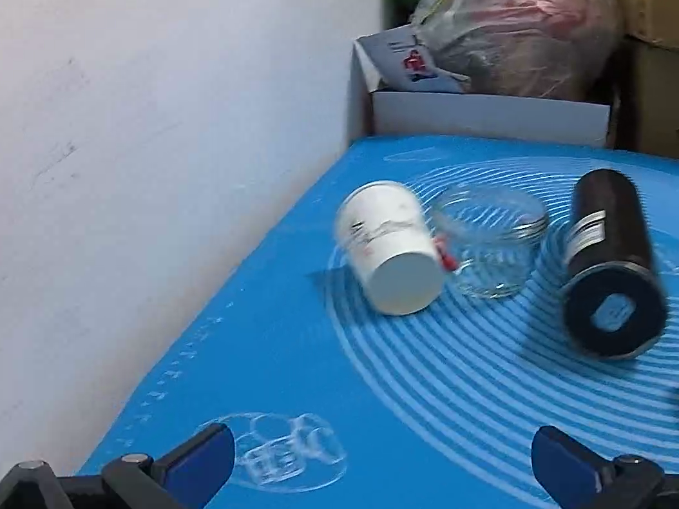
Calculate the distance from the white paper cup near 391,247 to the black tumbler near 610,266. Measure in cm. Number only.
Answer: 14
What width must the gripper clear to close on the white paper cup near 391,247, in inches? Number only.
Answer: 2
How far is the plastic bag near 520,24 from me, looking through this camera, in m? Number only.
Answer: 0.65
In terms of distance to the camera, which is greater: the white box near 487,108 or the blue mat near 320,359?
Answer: white box
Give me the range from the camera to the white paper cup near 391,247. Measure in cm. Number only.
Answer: 31
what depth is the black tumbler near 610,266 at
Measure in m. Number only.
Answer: 0.25
